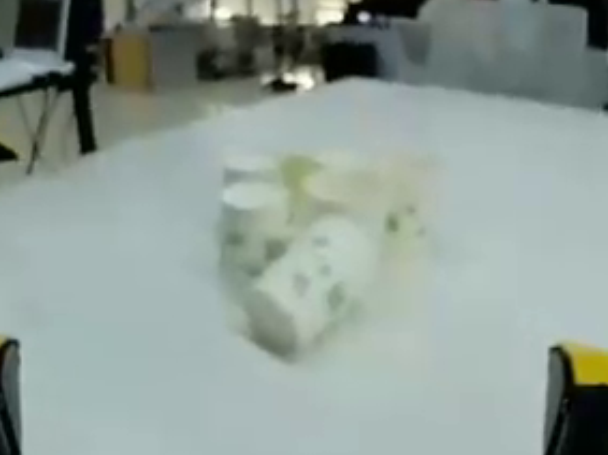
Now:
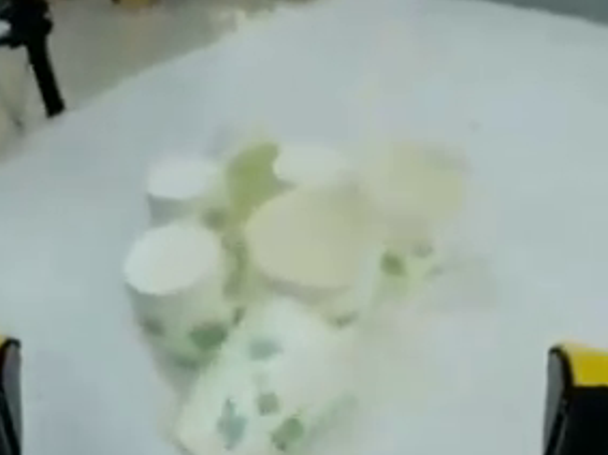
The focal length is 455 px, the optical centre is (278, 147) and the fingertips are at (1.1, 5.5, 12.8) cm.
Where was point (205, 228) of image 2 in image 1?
[270, 184]
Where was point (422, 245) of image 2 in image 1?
[410, 208]
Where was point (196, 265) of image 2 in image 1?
[270, 195]
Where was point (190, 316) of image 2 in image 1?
[263, 229]
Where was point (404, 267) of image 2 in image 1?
[399, 224]
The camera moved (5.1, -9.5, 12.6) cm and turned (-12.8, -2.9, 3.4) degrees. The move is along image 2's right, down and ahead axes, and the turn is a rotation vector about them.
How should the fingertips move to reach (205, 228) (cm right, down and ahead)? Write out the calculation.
Same point in image 1: (270, 184)
Lens distortion: small
With the camera's turn undone = (270, 184) rotated by (12.8, 2.9, -3.4) degrees = (292, 82)
Parallax in y = 82 − 228 = -146 px
Pixels from centre = 82 − 147 = -65 px
Depth = (focal length × move down − pixels from centre × move ahead) ÷ parallax = (455 × (-9.5) − (-65) × 12.6) ÷ (-146) = (-4322.5 − (-819)) ÷ (-146) = -3503.5 ÷ (-146) = 24.0 cm
Right of the camera = (x − centre x) × depth ÷ focal length = (205 − 278) × 24.0 ÷ 455 = -3.9 cm
Down from the camera = (y − centre y) × depth ÷ focal length = (228 − 147) × 24.0 ÷ 455 = 4.3 cm
From the fingertips = (right, down, depth) − fingertips = (-3.9, 4.3, 24.0) − (1.1, 5.5, 12.8) = (-5.0, -1.2, 11.2) cm
Between the fingers? no
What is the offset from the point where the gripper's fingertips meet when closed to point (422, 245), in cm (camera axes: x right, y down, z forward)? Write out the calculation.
Same point in image 1: (410, 208)
Lens distortion: small
With the camera's turn undone = (410, 208) rotated by (12.8, 2.9, -3.4) degrees = (435, 97)
Parallax in y = 97 − 245 = -148 px
Pixels from centre = 97 − 147 = -50 px
Depth = (focal length × move down − pixels from centre × move ahead) ÷ parallax = (455 × (-9.5) − (-50) × 12.6) ÷ (-148) = (-4322.5 − (-630)) ÷ (-148) = -3692.5 ÷ (-148) = 24.9 cm
Right of the camera ≈ 8.3 cm
Down from the camera ≈ 5.7 cm
From the fingertips = (right, down, depth) − fingertips = (8.3, 5.7, 24.9) − (1.1, 5.5, 12.8) = (7.2, 0.2, 12.1) cm
Between the fingers? no
